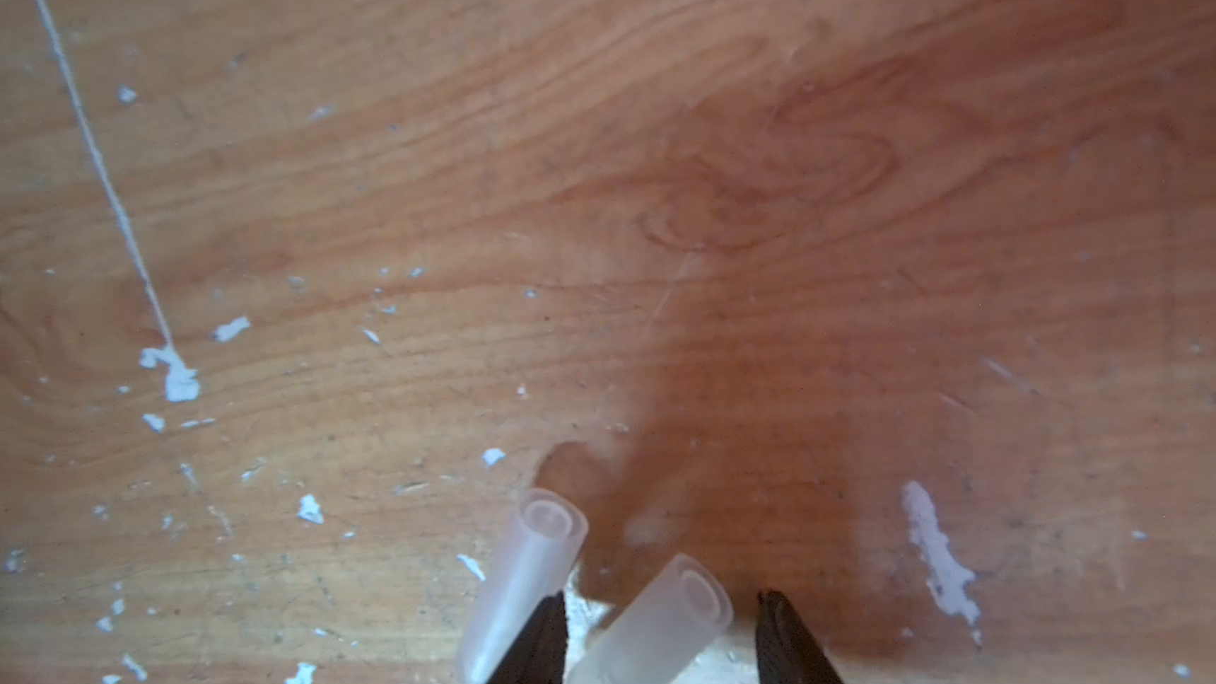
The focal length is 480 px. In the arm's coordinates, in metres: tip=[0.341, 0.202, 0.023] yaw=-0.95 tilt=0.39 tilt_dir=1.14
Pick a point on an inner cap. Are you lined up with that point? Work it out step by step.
Inner cap: pixel (647, 660)
Where the gripper would land: (657, 618)
Offset right in the picture ≈ -0.002 m
Offset up in the picture ≈ -0.007 m
Picture right, in the arm's axes = (cos(yaw), sin(yaw)) = (cos(-0.95), sin(-0.95)) = (0.582, -0.813)
Picture up, in the arm's axes = (-sin(yaw), cos(yaw)) = (0.813, 0.582)
Move = offset right × picture right + offset up × picture up = -0.002 × (0.582, -0.813) + (-0.007) × (0.813, 0.582) = (-0.007, -0.002) m
Goal = tip + move = (0.341, 0.202) + (-0.007, -0.002) = (0.334, 0.200) m
Length of the move = √((-0.007)² + (-0.002)²) = 0.007 m
Lined up (within 0.02 m)? 0.007 < 0.02, so yes
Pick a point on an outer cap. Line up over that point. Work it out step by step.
Outer cap: pixel (522, 582)
Where the gripper would land: (657, 618)
Offset right in the picture ≈ -0.027 m
Offset up in the picture ≈ 0.005 m
Picture right, in the arm's axes = (cos(yaw), sin(yaw)) = (cos(-0.95), sin(-0.95)) = (0.582, -0.813)
Picture up, in the arm's axes = (-sin(yaw), cos(yaw)) = (0.813, 0.582)
Move = offset right × picture right + offset up × picture up = -0.027 × (0.582, -0.813) + 0.005 × (0.813, 0.582) = (-0.012, 0.025) m
Goal = tip + move = (0.341, 0.202) + (-0.012, 0.025) = (0.329, 0.227) m
Length of the move = √((-0.012)² + 0.025²) = 0.028 m
Lined up before moving (within 0.02 m)? 0.028 ≥ 0.02, so no
